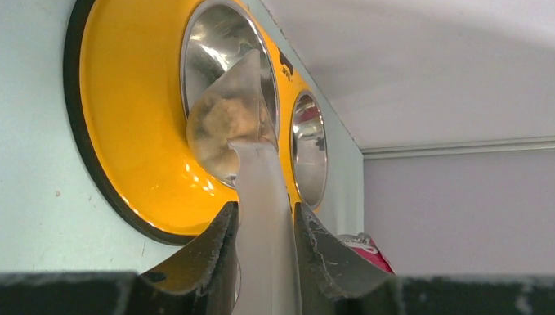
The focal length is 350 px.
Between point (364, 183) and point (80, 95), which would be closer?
point (80, 95)

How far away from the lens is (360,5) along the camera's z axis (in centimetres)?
45.0

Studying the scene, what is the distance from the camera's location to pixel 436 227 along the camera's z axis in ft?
3.110

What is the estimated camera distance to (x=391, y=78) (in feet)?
2.089

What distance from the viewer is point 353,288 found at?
6.5 cm

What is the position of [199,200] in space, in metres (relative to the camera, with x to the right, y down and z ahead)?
(-0.051, 0.028, 0.229)

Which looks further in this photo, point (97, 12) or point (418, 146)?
point (418, 146)

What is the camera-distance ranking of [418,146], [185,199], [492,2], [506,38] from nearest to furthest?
[185,199], [492,2], [506,38], [418,146]

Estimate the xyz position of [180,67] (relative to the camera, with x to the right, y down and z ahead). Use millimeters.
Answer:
(-55, -51, 199)

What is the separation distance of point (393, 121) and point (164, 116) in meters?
0.723

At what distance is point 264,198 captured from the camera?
14.5 centimetres

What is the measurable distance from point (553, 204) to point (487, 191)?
0.144 meters

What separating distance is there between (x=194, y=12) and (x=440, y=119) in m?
0.728

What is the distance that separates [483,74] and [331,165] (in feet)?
1.004

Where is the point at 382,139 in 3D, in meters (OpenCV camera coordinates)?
(0.287, -0.049, 0.968)

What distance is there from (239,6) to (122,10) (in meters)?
0.095

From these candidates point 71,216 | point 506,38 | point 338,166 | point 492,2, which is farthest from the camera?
point 338,166

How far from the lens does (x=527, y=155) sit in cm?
90.4

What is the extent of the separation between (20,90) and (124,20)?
0.224ft

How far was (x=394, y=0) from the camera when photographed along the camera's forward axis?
439 millimetres

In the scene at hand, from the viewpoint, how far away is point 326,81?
2.155ft

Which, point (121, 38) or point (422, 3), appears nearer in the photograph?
point (121, 38)

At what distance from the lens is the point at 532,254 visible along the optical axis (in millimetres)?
848
